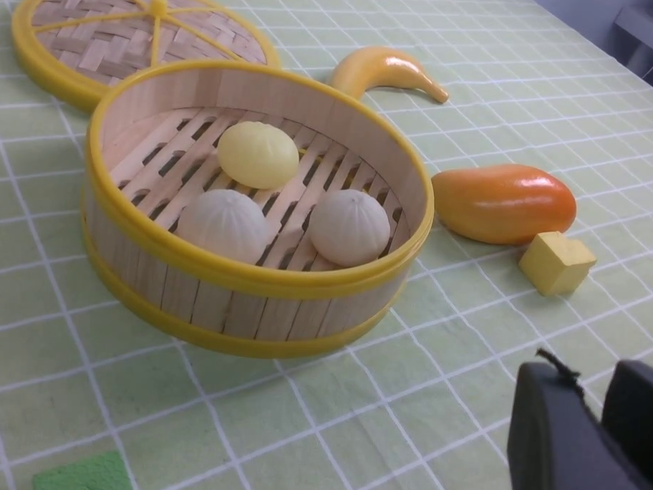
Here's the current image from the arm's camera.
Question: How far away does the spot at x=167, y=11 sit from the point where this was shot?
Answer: 55.5 centimeters

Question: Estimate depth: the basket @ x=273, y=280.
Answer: 32.6 centimeters

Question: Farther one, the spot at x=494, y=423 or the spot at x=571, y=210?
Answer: the spot at x=571, y=210

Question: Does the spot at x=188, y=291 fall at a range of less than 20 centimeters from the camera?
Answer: no

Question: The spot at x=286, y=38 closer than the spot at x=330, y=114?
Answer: no

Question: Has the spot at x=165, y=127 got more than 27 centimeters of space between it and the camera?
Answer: yes

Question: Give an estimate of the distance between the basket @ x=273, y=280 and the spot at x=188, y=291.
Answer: 4.6 centimeters

